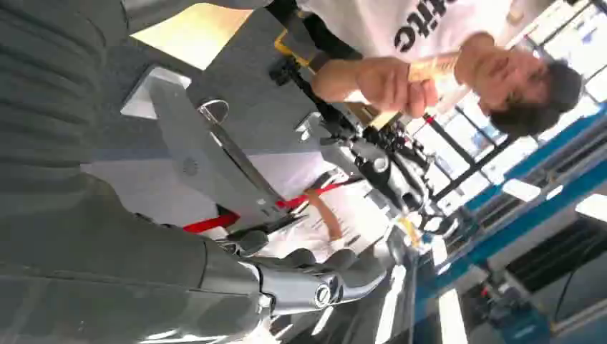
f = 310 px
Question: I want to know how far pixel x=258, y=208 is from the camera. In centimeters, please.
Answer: 142 centimeters

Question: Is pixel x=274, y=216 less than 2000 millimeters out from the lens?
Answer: Yes

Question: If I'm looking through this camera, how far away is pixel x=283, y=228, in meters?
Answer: 1.41 meters

